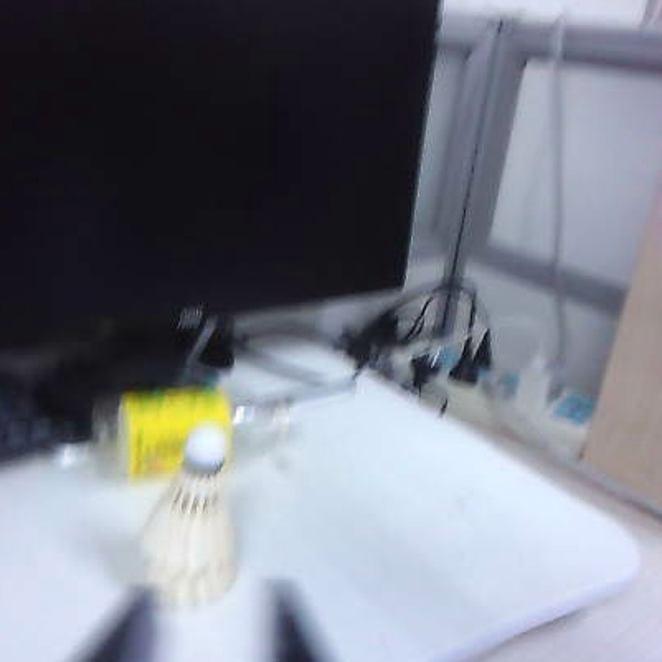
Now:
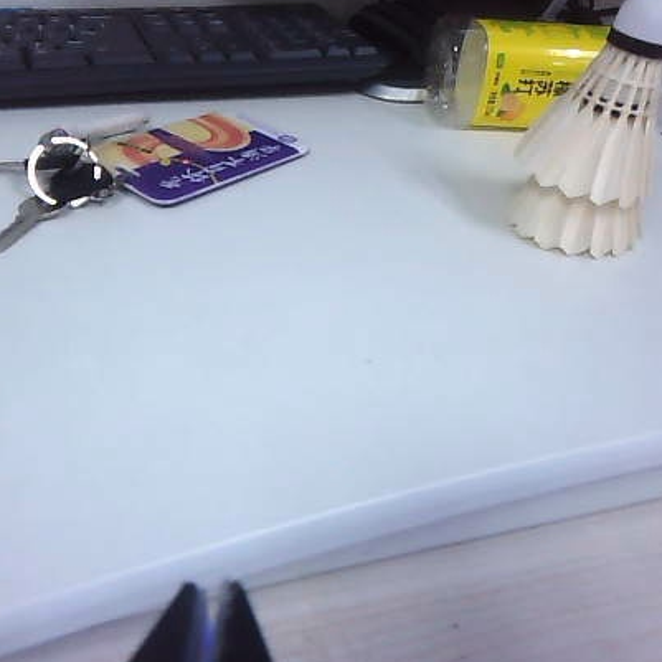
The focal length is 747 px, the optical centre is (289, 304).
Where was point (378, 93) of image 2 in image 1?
[57, 450]
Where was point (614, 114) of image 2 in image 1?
[193, 511]
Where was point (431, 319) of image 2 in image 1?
out of view
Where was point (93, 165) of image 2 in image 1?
out of view
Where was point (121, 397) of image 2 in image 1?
out of view
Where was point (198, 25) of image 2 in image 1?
out of view
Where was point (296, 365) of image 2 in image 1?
out of view
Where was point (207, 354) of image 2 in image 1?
out of view
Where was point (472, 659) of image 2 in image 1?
out of view
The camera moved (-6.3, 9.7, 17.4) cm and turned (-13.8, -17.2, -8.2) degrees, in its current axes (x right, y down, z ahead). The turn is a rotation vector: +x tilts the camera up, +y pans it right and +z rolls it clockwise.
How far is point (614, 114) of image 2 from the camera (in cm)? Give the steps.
In image 1: (193, 511)
Lens distortion: small
With the camera's turn undone = (193, 511) rotated by (13.8, 17.2, 8.2) degrees = (404, 326)
Shift in y = 326 - 114 = 212 px
Pixels from centre = 326 - 304 = 22 px
Depth = (focal length × move down - pixels from centre × move ahead) / shift = (747 × 9.7 - 22 × 17.4) / 212 = (7245.9 - 382.8) / 212 = 6863.1 / 212 = 32.4 cm
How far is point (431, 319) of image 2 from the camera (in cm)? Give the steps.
In image 1: out of view, so can't triangulate
Depth ≈ 30.1 cm
